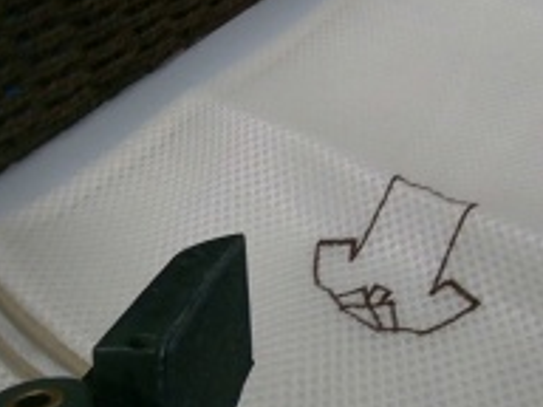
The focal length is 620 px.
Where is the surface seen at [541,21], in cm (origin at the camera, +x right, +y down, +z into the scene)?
(14.1, -9.6, 30.8)

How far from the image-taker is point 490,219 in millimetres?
208

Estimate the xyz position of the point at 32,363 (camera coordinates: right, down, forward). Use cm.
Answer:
(-7.5, 5.1, 20.8)

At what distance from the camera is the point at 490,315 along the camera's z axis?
0.621 ft

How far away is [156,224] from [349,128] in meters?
0.091

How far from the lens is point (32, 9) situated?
277mm

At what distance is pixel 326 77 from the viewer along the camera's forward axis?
11.88 inches

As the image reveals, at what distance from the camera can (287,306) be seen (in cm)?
20.7

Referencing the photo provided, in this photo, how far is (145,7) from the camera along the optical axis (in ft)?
1.037

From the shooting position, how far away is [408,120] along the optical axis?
27.0 centimetres

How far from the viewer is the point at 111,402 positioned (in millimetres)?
72

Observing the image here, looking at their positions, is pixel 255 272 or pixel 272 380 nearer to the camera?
pixel 272 380

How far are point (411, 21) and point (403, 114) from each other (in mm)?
82

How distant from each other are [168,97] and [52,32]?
56 millimetres

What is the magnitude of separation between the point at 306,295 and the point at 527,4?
0.219 metres

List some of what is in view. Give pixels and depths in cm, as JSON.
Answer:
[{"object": "brown arrow-like emblem", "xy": [394, 272], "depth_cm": 20.9}]

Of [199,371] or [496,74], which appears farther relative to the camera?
[496,74]

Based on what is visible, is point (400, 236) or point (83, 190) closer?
point (400, 236)
